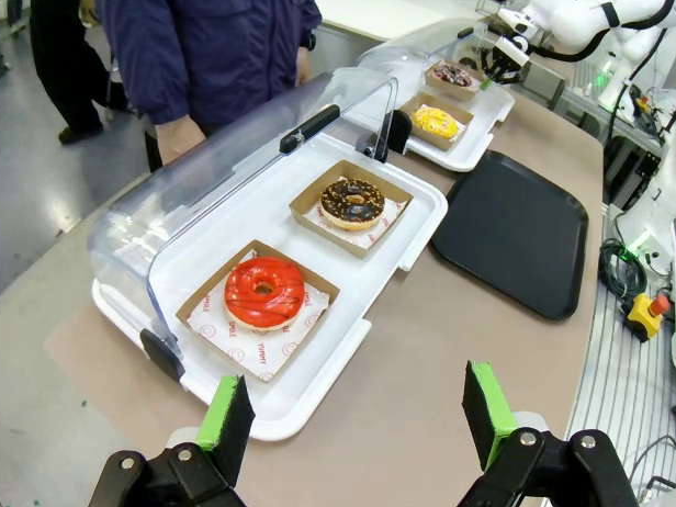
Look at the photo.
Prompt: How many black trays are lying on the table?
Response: Just one.

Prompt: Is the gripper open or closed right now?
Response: The gripper is open.

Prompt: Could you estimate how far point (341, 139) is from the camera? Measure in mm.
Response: roughly 668 millimeters

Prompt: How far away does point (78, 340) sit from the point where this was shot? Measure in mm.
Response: roughly 408 millimeters

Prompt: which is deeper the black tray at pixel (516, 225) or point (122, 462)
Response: the black tray at pixel (516, 225)

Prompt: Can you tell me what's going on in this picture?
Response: A gripper is held over a brown table with donuts in cardboard boxes on white trays with clear lids, next to an empty black tray, while a person stands nearby and white robot arms are visible on the right.

